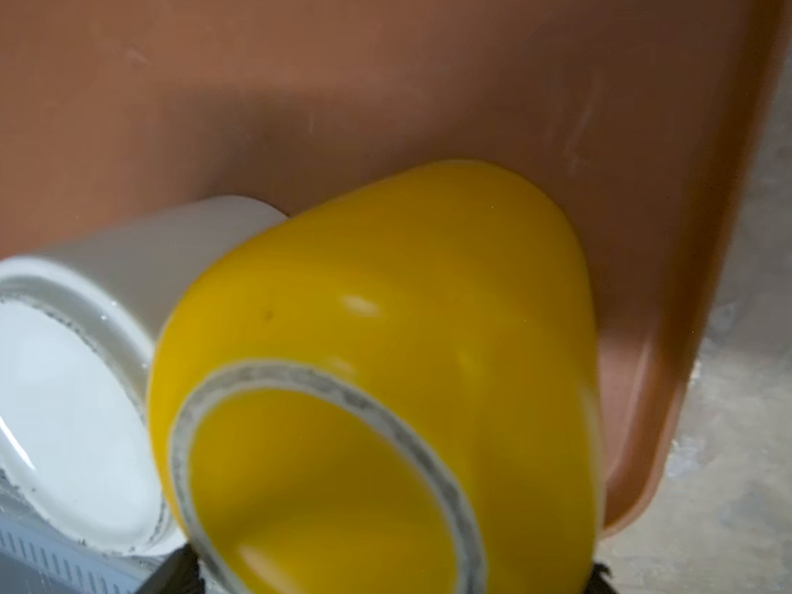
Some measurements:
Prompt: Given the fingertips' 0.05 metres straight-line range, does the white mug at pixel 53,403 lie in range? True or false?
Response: False.

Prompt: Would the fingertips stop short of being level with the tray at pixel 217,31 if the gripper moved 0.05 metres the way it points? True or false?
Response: True.

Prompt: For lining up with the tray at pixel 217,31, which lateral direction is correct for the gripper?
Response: Left.

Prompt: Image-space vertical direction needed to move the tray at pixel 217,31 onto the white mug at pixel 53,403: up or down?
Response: Down.

